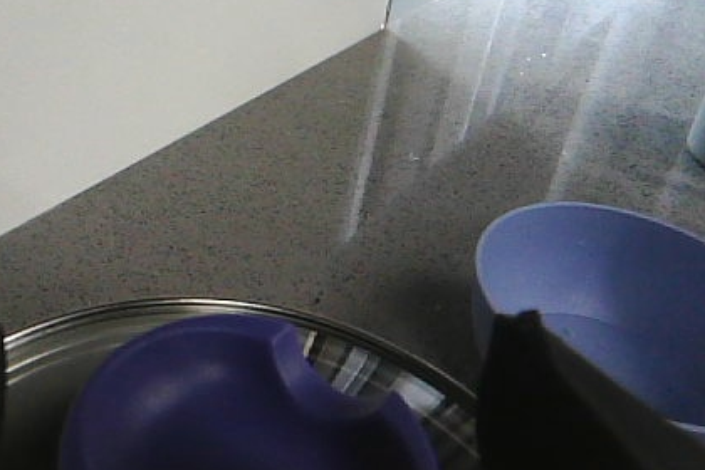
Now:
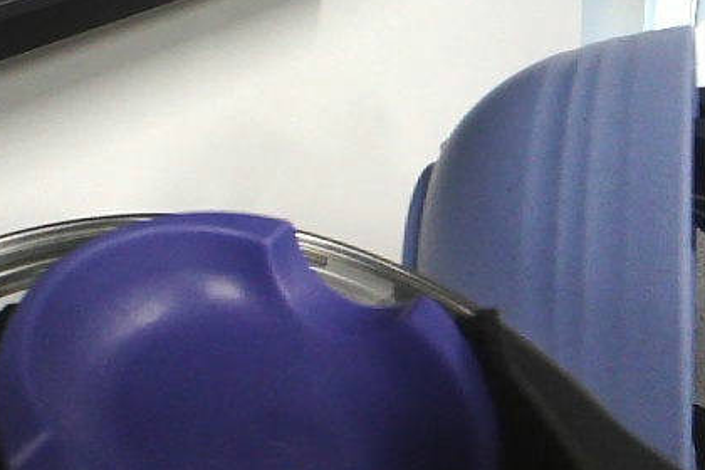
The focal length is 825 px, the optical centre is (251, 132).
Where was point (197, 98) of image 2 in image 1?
out of view
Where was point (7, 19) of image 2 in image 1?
out of view
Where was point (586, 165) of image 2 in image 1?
moved
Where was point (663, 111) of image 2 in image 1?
moved
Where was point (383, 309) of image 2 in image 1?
on the gripper
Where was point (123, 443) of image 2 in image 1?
on the gripper
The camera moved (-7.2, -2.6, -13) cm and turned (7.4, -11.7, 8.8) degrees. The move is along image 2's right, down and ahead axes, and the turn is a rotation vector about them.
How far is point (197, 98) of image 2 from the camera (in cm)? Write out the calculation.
Same point in image 1: out of view, so can't triangulate
Estimated depth ≈ 46.8 cm
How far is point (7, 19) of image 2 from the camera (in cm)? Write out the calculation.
Same point in image 1: out of view, so can't triangulate
Estimated depth ≈ 29.7 cm
